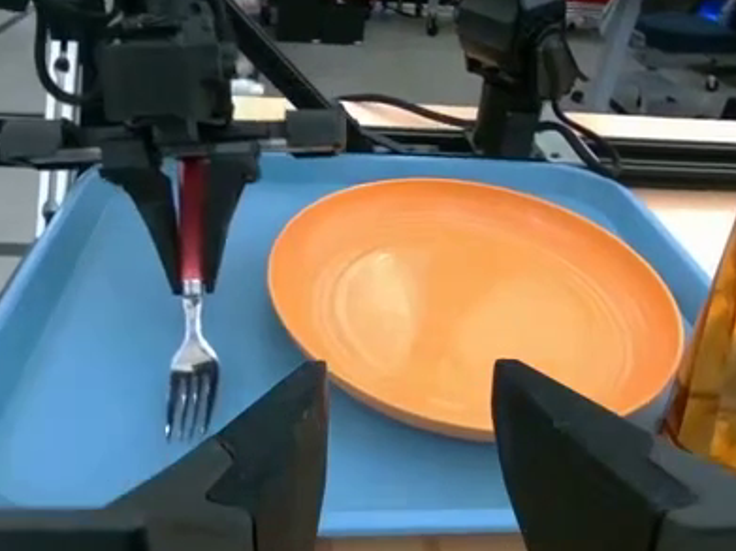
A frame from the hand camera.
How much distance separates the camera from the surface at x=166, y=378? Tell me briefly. It's about 32.2 centimeters away.
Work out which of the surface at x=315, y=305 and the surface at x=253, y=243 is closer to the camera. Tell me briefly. The surface at x=315, y=305 sits closer.
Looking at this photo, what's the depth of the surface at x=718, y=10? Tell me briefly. 292.0 centimeters.
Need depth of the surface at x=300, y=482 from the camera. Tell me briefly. Its depth is about 7.8 centimeters.
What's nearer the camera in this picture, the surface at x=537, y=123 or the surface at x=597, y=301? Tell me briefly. Should be the surface at x=597, y=301.
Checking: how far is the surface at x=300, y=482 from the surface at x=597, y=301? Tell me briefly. I'd say 34.4 centimeters.
